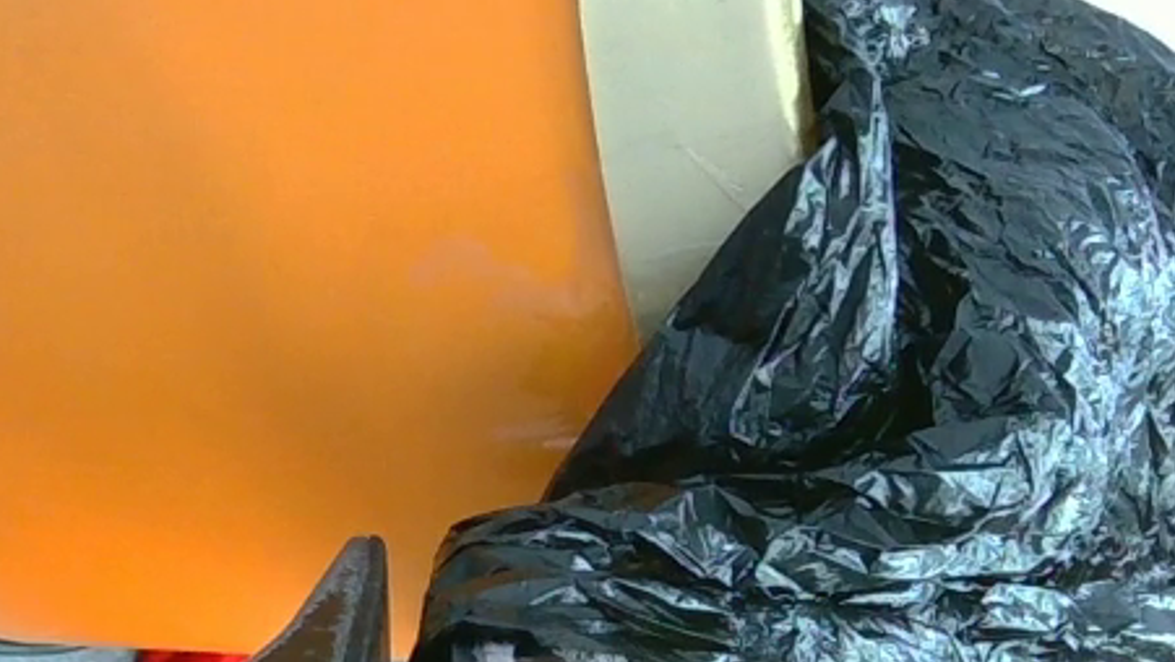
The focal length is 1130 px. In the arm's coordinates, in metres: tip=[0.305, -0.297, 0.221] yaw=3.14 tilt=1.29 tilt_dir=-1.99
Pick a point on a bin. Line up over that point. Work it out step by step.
Bin: at (162, 228)
Spot straight below the gripper: (412, 555)
Gap right in the image ≈ -0.003 m
Gap up in the image ≈ 0.056 m
Image right, in the arm's axes = (cos(yaw), sin(yaw)) = (cos(3.14), sin(3.14)) = (-1.000, 0.002)
Image up, in the arm's axes = (-sin(yaw), cos(yaw)) = (-0.002, -1.000)
Move = gap right · image right + gap up · image up = -0.003 · (-1.000, 0.002) + 0.056 · (-0.002, -1.000) = (0.003, -0.056) m
Goal = tip + move = (0.305, -0.297) + (0.003, -0.056) = (0.308, -0.353) m
Length of the move = √(0.003² + (-0.056)²) = 0.056 m
Lined up before the move (within 0.02 m)? 0.056 ≥ 0.02, so no
